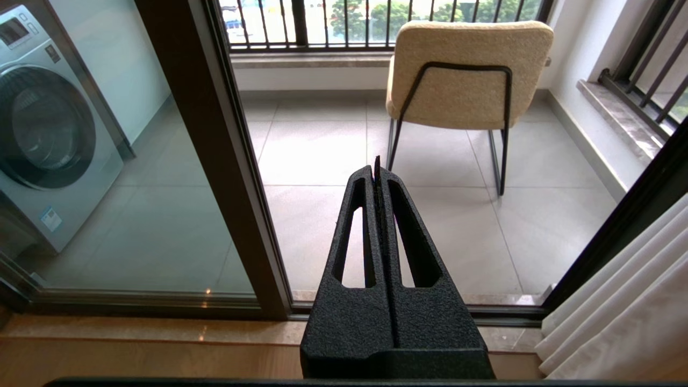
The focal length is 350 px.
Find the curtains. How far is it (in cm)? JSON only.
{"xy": [618, 301], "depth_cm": 74.8}
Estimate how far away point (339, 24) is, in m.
2.13
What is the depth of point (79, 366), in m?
1.18
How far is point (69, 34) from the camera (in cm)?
55.1
